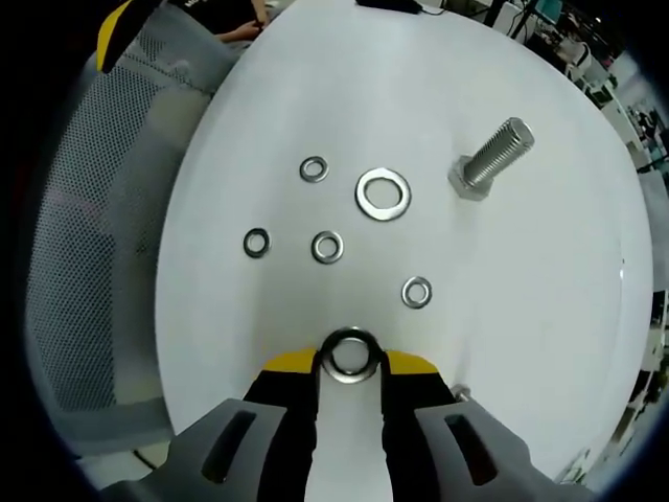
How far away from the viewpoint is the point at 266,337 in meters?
0.12

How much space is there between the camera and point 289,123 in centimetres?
14.2

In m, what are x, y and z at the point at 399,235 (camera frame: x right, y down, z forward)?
(0.034, -0.012, 0.130)

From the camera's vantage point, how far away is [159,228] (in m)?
0.14

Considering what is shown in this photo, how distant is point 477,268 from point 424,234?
0.141ft

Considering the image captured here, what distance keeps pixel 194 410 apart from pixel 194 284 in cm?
10.7

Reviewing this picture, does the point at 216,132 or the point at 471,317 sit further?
the point at 216,132

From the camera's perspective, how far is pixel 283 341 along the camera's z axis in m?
0.12

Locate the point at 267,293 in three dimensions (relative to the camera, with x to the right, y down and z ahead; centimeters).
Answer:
(-4.6, 2.3, 12.7)

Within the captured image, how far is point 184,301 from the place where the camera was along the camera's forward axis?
128 millimetres

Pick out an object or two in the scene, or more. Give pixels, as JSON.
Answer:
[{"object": "mesh chair", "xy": [106, 263]}]

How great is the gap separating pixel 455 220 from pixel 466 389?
0.12 metres

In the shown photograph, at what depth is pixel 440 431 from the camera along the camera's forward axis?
0.04 meters

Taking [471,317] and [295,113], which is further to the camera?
[295,113]

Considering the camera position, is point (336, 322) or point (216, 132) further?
point (216, 132)

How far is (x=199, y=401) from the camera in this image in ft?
0.39

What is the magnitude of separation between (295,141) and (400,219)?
9.1 centimetres

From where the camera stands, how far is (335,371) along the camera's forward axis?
119 mm
